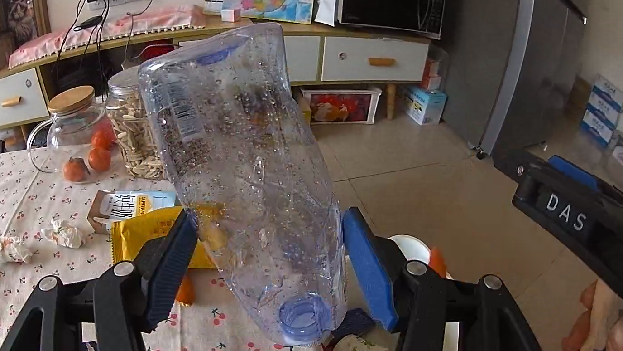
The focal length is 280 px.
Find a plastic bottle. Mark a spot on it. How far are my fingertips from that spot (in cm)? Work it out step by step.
Where the fingertips would meet: pixel (270, 217), depth ~ 13.1 cm
Plastic bottle: pixel (242, 158), depth ~ 10.2 cm
Ahead = object depth - fingertip depth = 10.2 - 13.1 = -2.9 cm
Right of the fingertips ~ -1.0 cm
Down from the fingertips ~ -3.0 cm
Total distance = sqrt(ahead**2 + right**2 + down**2) = sqrt((-2.9)**2 + (-1.0)**2 + (-3.0)**2) = 4.3 cm
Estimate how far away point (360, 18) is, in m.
0.81
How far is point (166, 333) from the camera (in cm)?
20.3
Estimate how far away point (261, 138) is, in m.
0.10
